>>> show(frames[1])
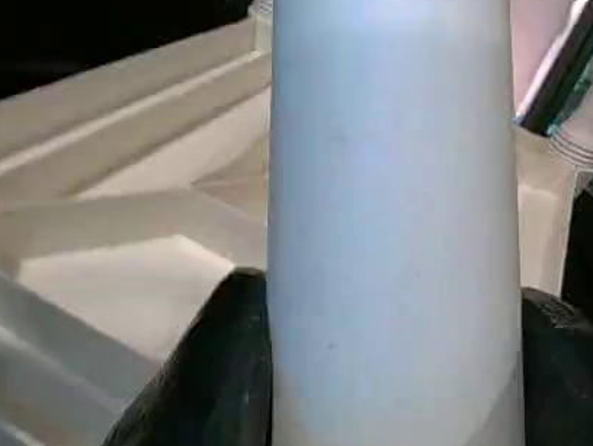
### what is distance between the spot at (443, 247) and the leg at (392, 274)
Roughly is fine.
1 cm.

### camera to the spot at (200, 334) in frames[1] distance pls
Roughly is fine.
8 cm.

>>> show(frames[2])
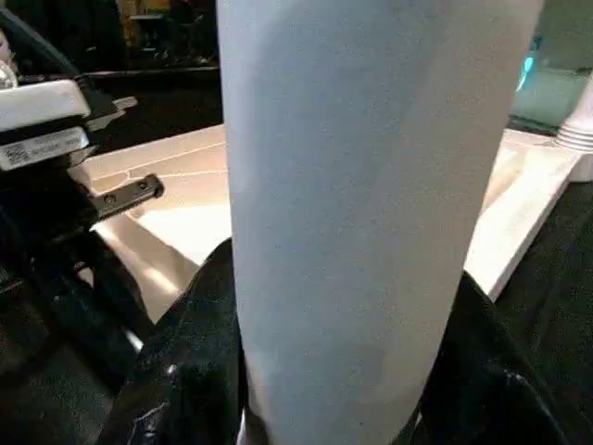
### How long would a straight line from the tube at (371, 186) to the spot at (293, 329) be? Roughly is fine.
3 cm.

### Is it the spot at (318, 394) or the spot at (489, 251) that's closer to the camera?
The spot at (318, 394).

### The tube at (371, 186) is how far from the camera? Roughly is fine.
5 cm.

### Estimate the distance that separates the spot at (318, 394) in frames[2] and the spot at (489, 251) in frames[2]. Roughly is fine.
23 cm.

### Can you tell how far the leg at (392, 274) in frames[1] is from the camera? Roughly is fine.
8 cm.

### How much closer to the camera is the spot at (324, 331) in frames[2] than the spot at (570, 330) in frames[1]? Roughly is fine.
2 cm.

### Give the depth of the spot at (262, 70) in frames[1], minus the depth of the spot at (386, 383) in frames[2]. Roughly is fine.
49 cm.

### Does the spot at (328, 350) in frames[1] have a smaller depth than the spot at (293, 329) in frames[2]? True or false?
False.

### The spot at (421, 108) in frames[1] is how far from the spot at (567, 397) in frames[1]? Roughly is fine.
5 cm.

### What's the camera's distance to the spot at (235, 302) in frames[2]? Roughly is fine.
7 cm.

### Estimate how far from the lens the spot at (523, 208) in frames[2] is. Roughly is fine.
31 cm.

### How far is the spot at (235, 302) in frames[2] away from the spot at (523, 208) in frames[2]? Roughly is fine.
31 cm.

